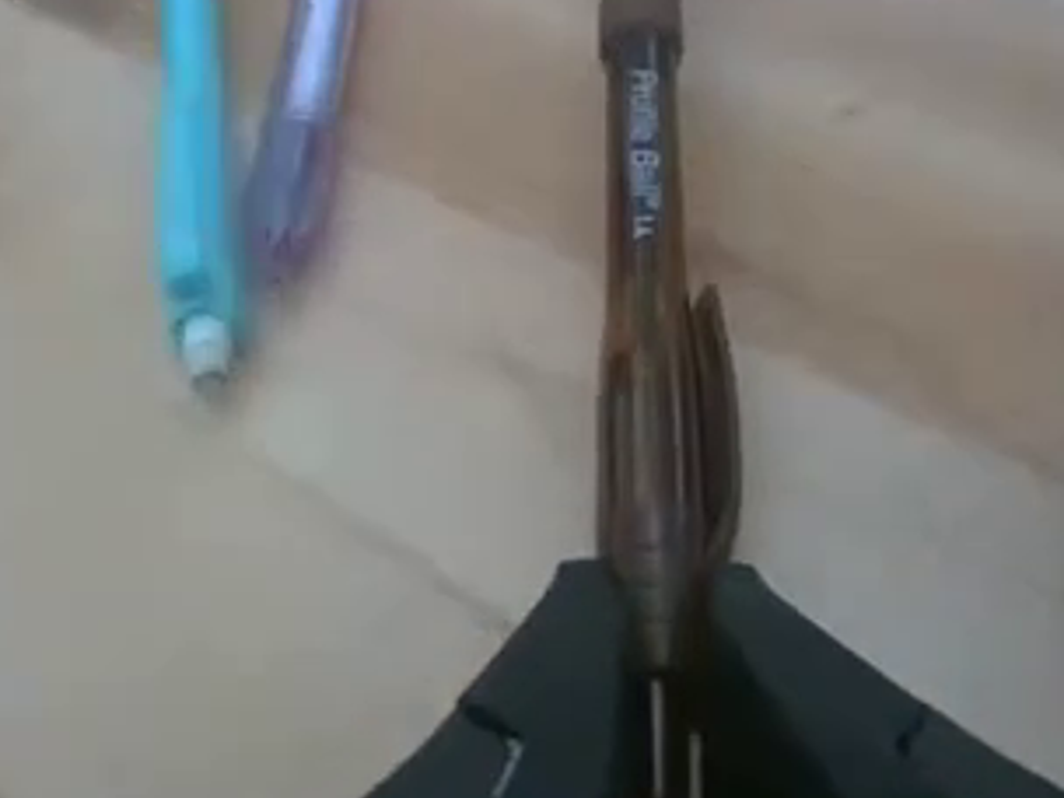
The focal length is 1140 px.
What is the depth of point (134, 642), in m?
0.118
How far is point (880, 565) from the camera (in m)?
0.113
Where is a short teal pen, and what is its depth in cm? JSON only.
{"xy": [183, 78], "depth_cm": 15.5}
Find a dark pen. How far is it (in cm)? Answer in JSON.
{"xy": [645, 306], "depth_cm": 12.1}
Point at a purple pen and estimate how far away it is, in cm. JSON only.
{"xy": [316, 19], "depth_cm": 16.3}
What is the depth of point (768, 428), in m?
0.123
